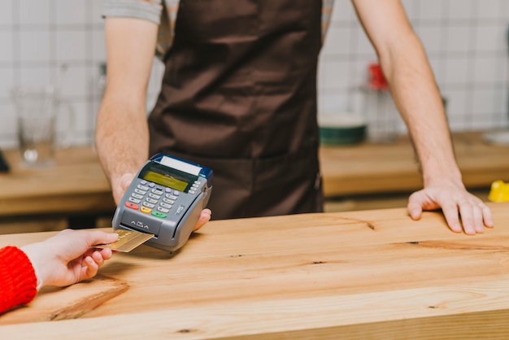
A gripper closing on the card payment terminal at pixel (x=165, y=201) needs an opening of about 11.4 cm.
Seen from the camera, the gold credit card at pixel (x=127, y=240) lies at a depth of 166.3 cm.
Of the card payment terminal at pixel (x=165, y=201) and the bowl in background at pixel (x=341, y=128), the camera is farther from the bowl in background.
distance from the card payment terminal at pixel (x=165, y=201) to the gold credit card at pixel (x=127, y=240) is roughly 9.6 cm
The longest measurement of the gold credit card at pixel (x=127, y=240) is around 8.5 cm.
